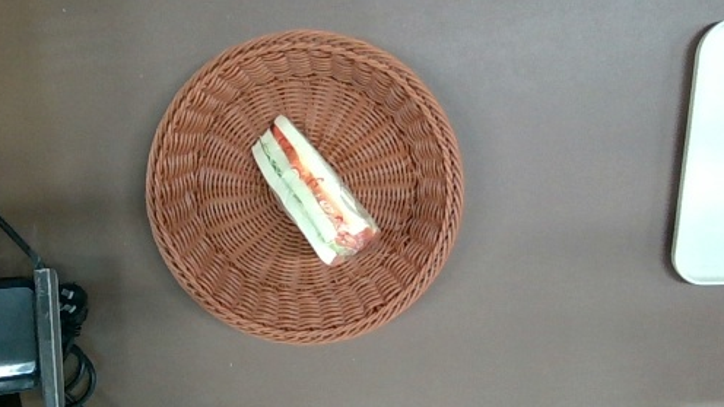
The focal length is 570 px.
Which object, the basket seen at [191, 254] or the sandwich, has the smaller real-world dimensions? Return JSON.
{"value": "sandwich"}

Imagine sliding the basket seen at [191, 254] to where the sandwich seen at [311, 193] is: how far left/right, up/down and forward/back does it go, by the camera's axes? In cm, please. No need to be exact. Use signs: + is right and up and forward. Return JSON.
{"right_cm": 12, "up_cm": 6, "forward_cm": -8}

